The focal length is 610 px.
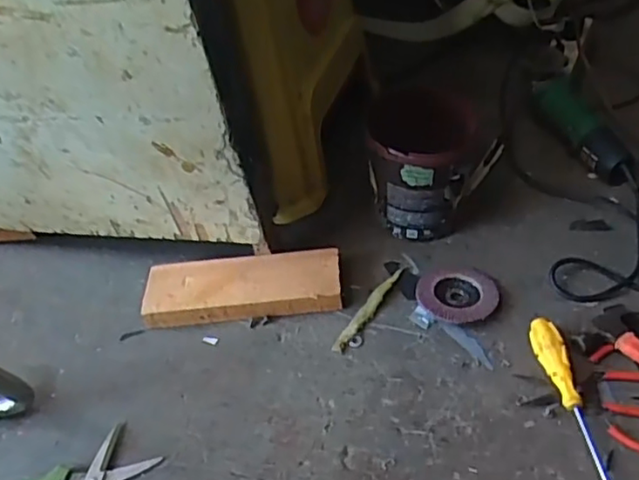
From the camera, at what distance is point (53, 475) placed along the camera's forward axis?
0.630 metres

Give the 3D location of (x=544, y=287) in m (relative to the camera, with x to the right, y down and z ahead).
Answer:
(0.280, 0.059, 0.742)

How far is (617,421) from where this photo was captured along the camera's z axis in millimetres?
616

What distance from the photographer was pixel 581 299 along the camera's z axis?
0.723 meters

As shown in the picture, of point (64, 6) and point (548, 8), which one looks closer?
point (64, 6)

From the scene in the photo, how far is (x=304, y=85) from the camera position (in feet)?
2.524

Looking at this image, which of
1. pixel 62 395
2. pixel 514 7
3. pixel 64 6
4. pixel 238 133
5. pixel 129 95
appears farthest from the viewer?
pixel 514 7

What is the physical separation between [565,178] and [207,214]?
0.530m

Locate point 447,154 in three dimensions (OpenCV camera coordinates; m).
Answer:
(0.149, -0.099, 0.700)

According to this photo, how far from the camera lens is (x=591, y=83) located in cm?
97.7

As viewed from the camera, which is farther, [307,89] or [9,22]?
[307,89]

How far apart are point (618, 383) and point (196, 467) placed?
0.453 meters

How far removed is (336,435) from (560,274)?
0.346 m

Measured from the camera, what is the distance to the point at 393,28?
1.150 metres

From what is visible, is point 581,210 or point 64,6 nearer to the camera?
point 64,6

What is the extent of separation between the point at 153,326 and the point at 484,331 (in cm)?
39.5

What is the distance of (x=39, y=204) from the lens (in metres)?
0.782

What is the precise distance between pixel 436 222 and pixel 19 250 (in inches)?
22.42

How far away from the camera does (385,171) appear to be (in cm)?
73.9

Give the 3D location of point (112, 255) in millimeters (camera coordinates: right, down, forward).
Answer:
(-277, 20, 842)

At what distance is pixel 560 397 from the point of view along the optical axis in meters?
0.634

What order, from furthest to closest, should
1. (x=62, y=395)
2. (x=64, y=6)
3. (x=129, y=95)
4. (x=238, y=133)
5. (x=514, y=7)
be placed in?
(x=514, y=7) > (x=238, y=133) > (x=62, y=395) > (x=129, y=95) > (x=64, y=6)

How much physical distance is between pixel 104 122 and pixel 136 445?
0.339 m
